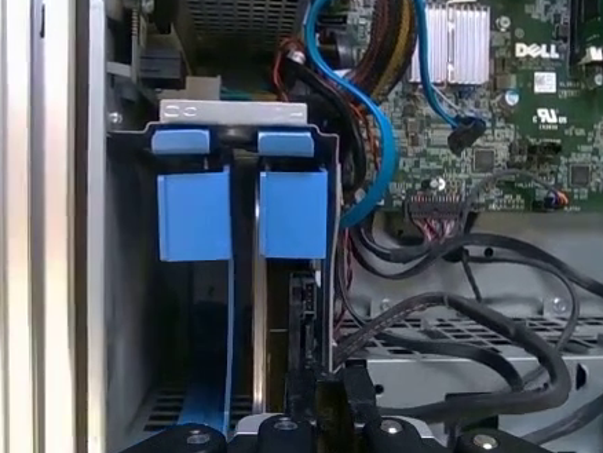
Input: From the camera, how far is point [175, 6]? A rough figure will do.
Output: 19 centimeters
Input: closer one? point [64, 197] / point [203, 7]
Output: Point [203, 7]
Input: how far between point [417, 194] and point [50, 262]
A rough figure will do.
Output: 22 centimeters
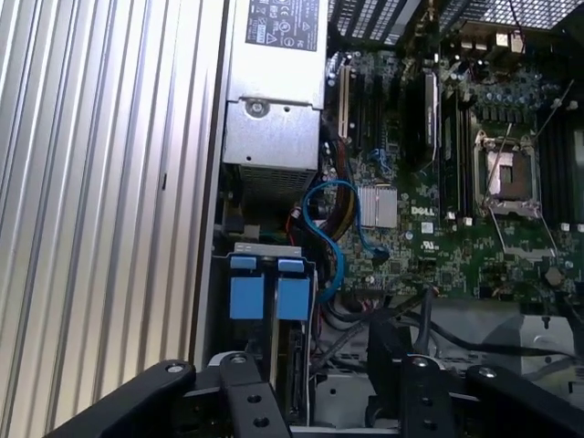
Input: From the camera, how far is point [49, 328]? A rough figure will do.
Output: 36 centimeters
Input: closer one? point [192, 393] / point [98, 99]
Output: Point [192, 393]
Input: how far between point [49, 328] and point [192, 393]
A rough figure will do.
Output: 35 centimeters
